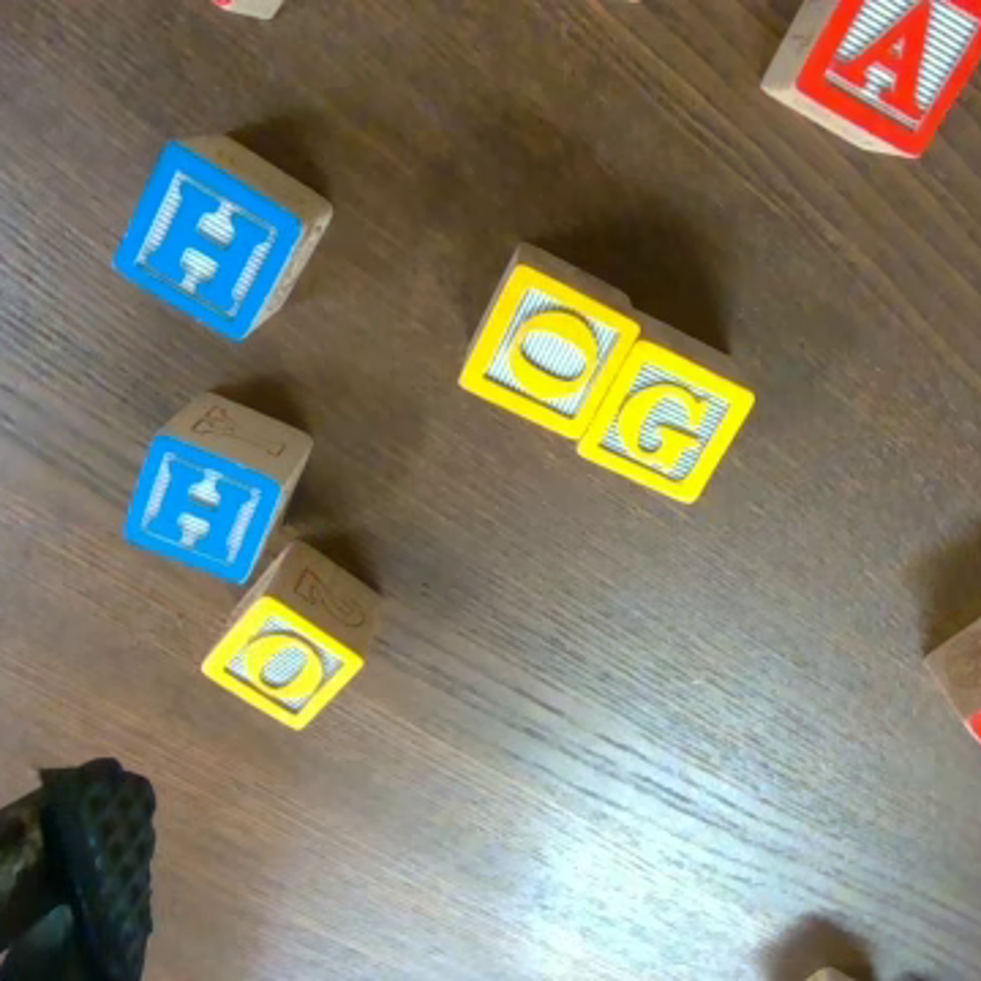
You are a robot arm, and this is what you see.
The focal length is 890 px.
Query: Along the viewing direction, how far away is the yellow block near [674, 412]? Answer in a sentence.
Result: By my estimate, the yellow block near [674, 412] is 8 in from the camera.
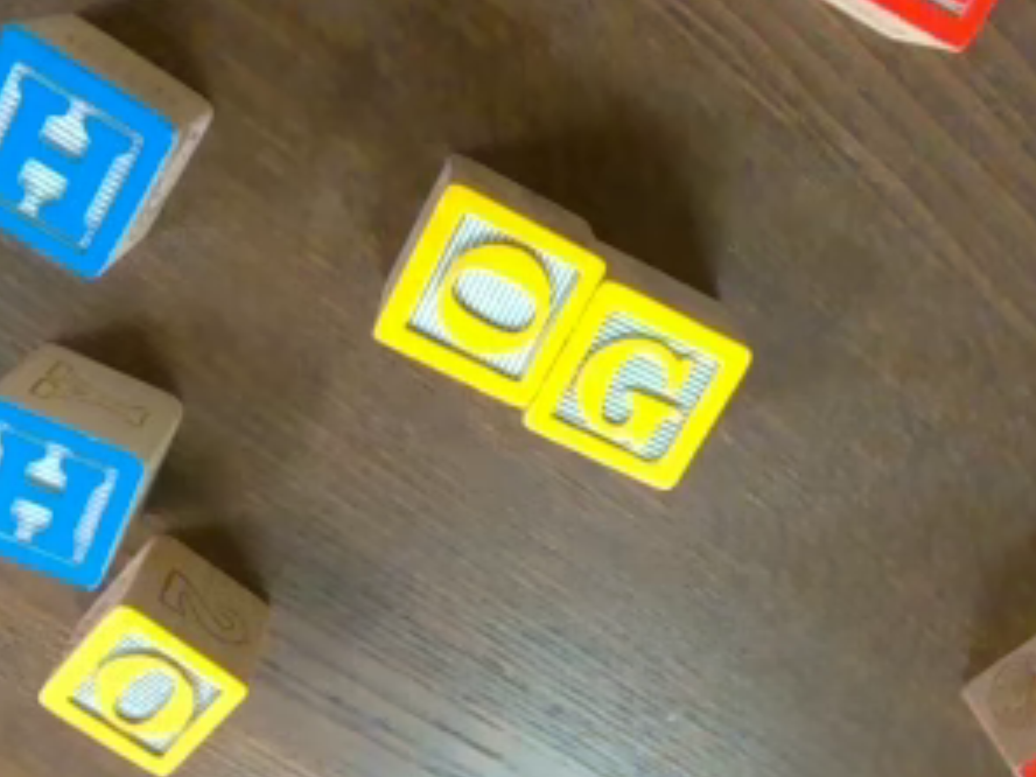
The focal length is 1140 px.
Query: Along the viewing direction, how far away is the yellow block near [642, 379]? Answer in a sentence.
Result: By my estimate, the yellow block near [642, 379] is 8 in from the camera.
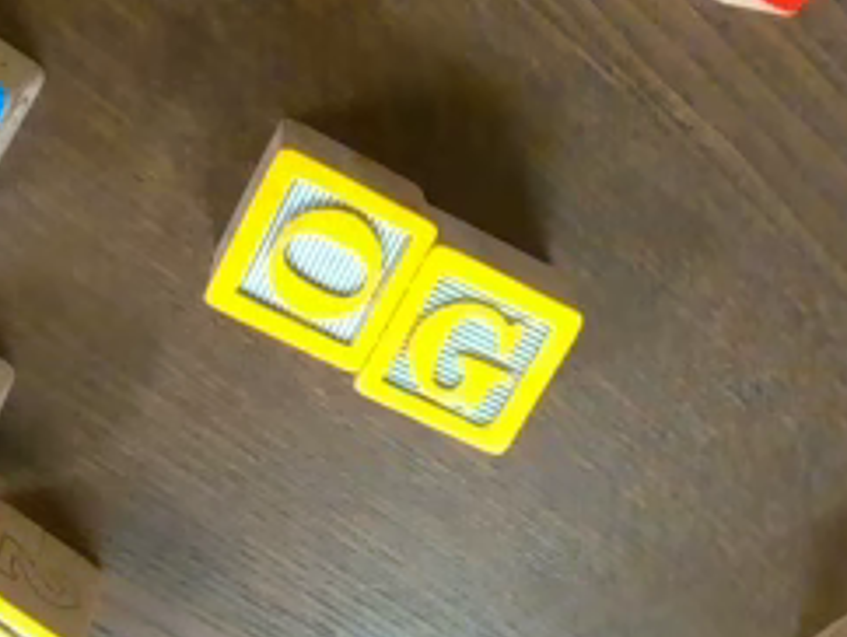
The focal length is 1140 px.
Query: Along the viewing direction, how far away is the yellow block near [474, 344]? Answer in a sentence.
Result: By my estimate, the yellow block near [474, 344] is 8 in from the camera.
